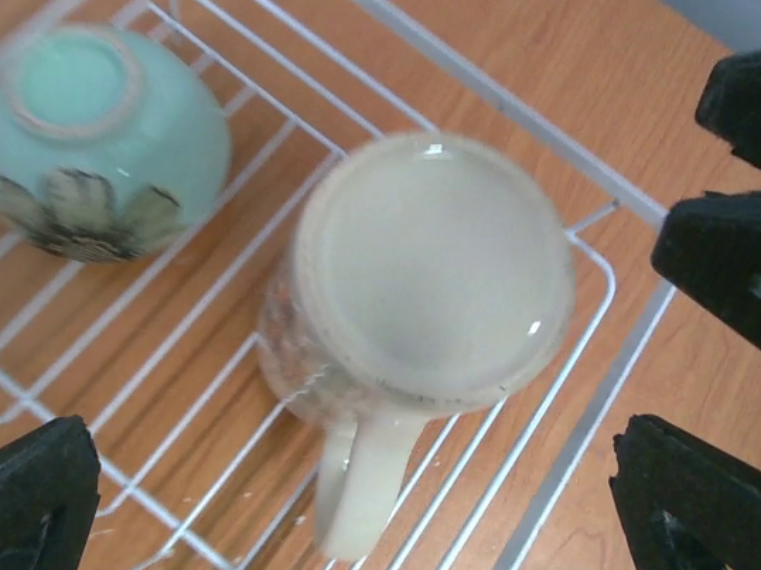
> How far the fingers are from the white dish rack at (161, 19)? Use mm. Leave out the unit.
324
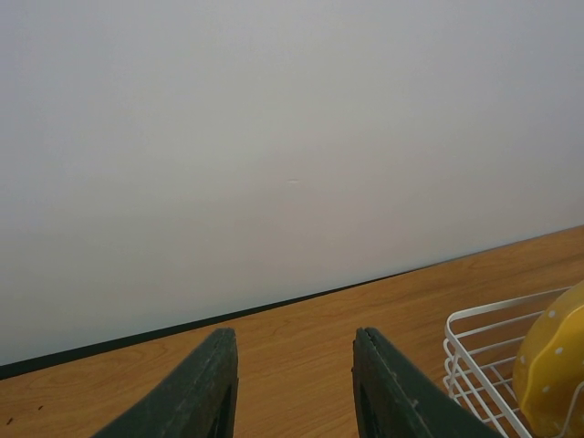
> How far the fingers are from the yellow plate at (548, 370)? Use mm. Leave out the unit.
315
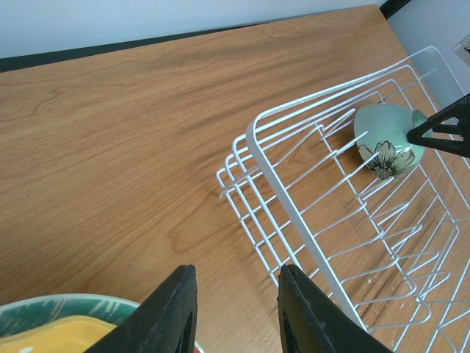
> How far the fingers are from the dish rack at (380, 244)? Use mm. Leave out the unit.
378
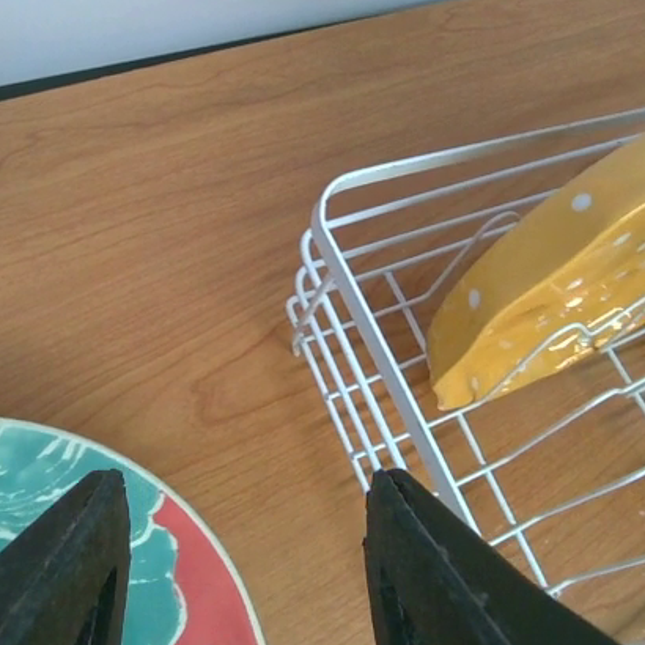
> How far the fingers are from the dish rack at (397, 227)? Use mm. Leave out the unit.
299
